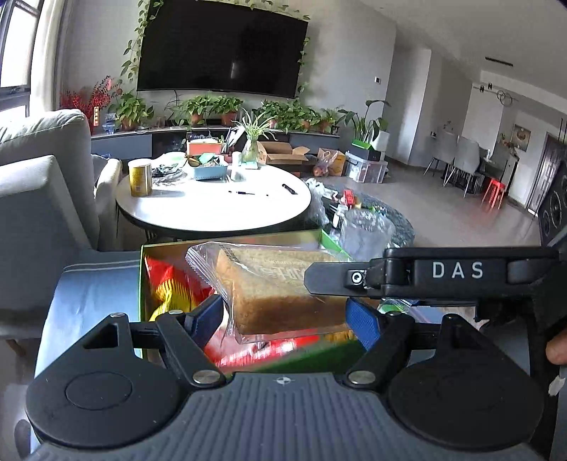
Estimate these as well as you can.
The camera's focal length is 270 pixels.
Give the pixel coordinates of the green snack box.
<142, 283>
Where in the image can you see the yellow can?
<139, 177>
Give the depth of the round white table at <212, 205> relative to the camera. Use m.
0.82m
